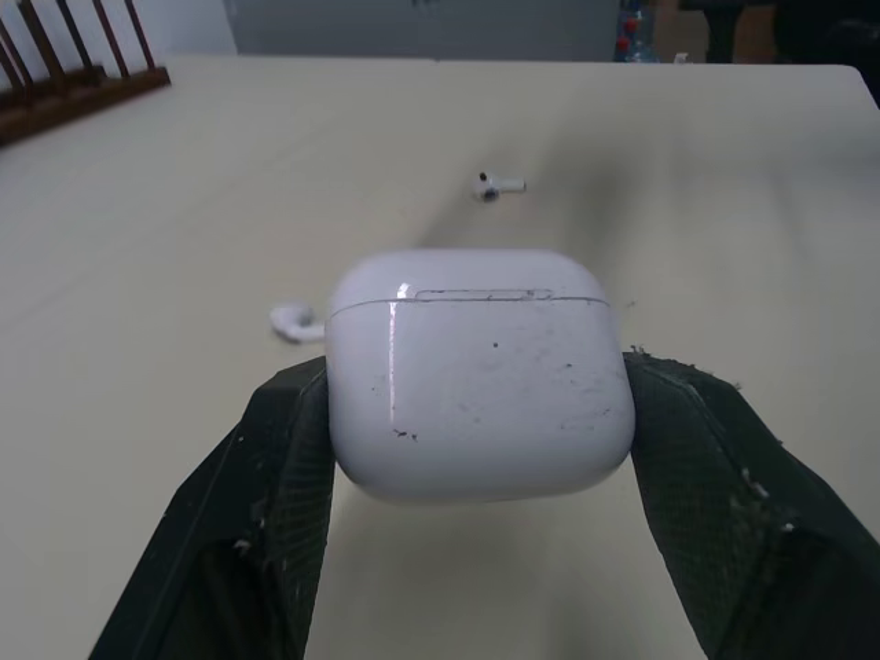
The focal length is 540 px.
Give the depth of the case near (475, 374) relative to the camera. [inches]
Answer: 3.2 in.
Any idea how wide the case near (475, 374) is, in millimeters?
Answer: 47 mm.
